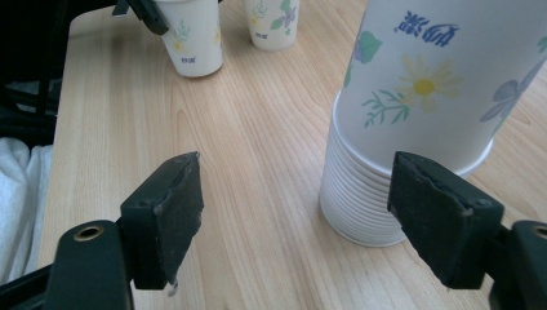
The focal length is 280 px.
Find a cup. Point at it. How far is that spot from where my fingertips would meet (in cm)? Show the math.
Where the fingertips would meet: at (295, 171), depth: about 11.2 cm
Cup: at (190, 39), depth: about 26.3 cm
Forward = object depth - fingertip depth = 26.3 - 11.2 = 15.1 cm
Right of the fingertips: about -8.7 cm
Down from the fingertips: about -11.5 cm
Distance = sqrt(forward^2 + right^2 + down^2) = sqrt(15.1^2 + (-8.7)^2 + (-11.5)^2) = 20.9 cm
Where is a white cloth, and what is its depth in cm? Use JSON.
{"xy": [23, 164], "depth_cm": 25.9}
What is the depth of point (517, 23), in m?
0.074
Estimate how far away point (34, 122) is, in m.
0.294
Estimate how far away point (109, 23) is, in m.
0.386
